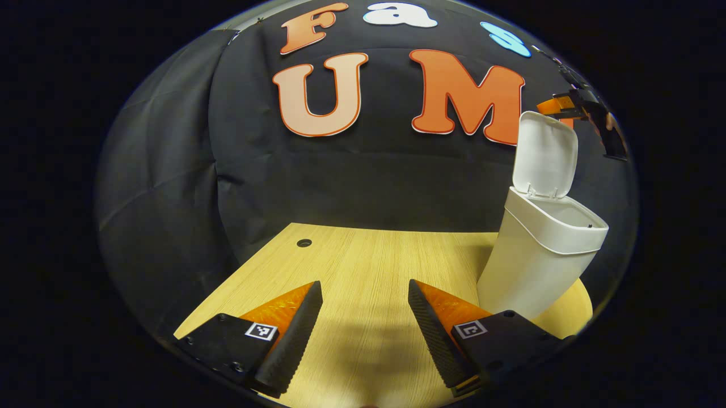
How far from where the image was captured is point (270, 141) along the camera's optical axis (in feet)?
1.615

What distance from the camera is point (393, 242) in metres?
0.592

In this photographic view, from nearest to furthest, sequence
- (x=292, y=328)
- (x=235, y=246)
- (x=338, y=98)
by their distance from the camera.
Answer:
(x=292, y=328), (x=338, y=98), (x=235, y=246)

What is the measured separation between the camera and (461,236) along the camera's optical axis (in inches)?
23.38

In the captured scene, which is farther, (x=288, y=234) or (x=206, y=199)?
(x=288, y=234)

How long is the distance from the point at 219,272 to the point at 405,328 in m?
0.596

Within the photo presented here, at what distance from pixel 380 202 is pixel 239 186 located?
486 millimetres

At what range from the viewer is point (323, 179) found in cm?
55.3

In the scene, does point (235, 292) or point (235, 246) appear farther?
point (235, 246)

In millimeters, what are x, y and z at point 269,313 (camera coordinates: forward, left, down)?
(83, 58, 74)

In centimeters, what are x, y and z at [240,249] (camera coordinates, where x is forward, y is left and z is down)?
(54.8, 45.8, 17.6)

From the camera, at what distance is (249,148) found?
0.483 m

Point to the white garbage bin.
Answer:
(533, 266)

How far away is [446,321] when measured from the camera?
76 millimetres

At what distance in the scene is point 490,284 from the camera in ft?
1.006

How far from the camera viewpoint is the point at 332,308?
0.335m

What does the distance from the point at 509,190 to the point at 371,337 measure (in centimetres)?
42.5

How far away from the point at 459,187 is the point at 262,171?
0.645 m
